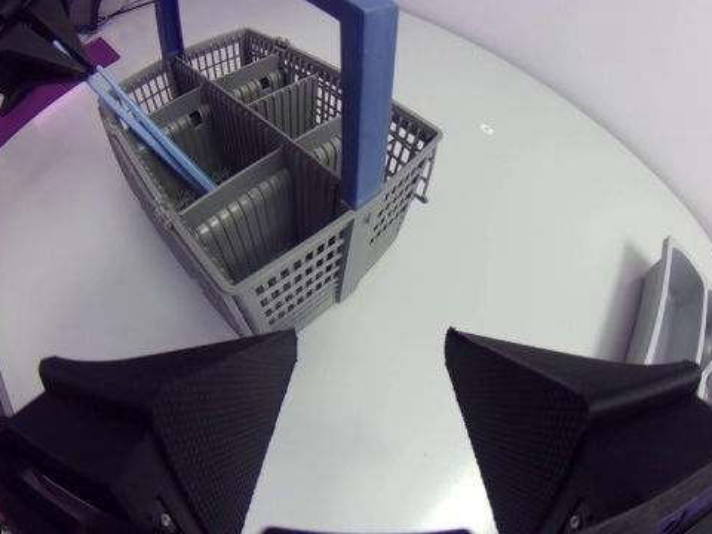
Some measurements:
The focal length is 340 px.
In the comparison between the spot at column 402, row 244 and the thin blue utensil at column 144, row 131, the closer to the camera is the thin blue utensil at column 144, row 131.
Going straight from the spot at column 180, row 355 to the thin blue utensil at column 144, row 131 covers 7 inches.
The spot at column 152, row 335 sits 9 inches from the camera.
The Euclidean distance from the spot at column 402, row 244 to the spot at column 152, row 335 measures 9 inches.
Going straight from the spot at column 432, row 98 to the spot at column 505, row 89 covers 6 inches.
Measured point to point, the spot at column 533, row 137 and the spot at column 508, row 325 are 11 inches apart.
